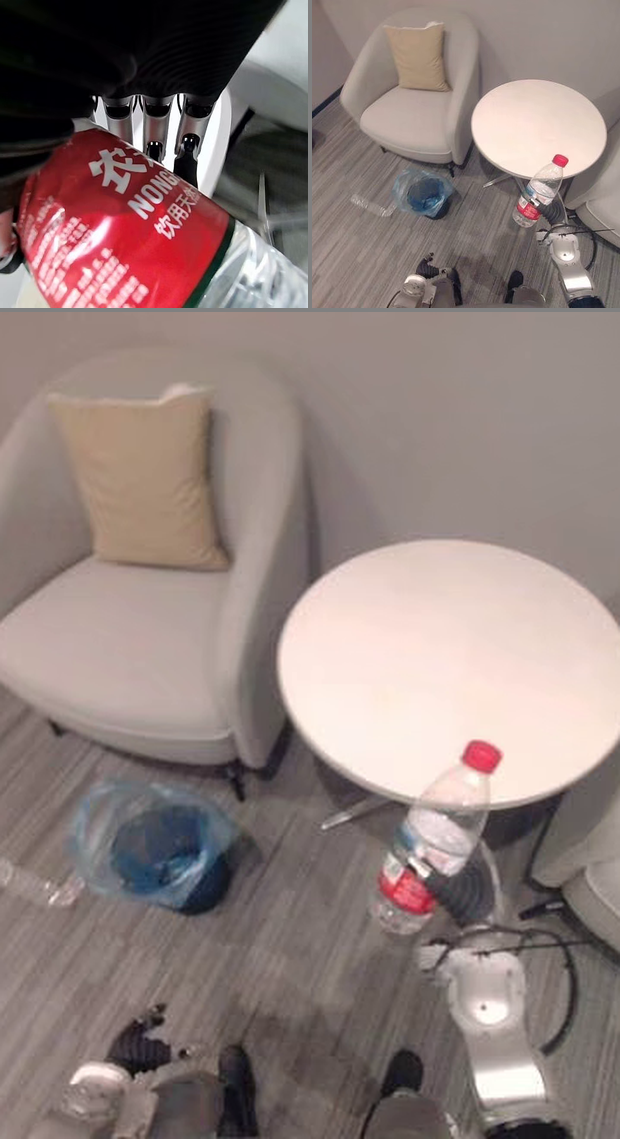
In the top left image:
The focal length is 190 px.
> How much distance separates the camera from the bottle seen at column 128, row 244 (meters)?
~0.062 meters.
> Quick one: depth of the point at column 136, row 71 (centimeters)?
~6.4 centimeters.
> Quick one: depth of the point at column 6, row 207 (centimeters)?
~6.1 centimeters.
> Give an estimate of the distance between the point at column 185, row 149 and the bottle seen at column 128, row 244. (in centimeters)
~8.3 centimeters.
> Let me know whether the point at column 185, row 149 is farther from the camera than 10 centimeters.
Yes.
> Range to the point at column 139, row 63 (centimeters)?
~6.3 centimeters.
